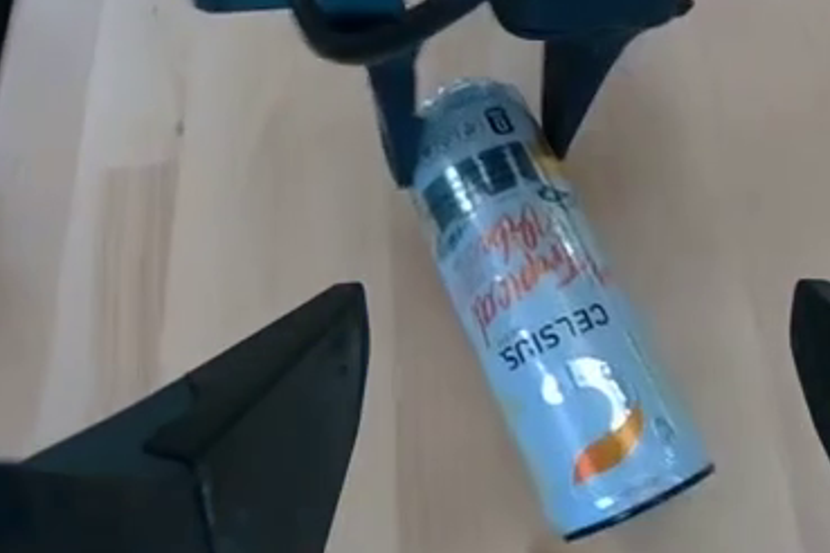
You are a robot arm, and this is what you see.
- How long is the blue can seen at [610, 443] please? Answer in mm.
- 143mm.
- Edge to edge, how wide is the blue can seen at [610, 443]? Answer in mm.
- 48mm.
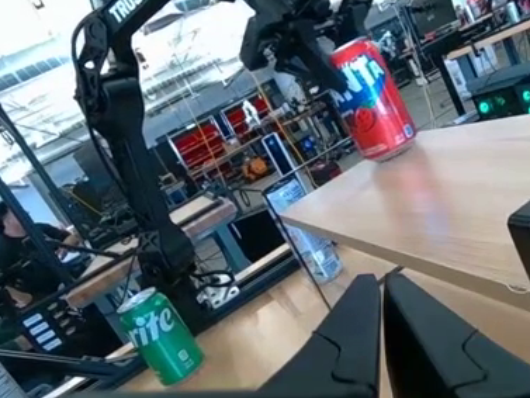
- How long is the green can seen at [155, 328] please? Answer in mm.
- 123mm.
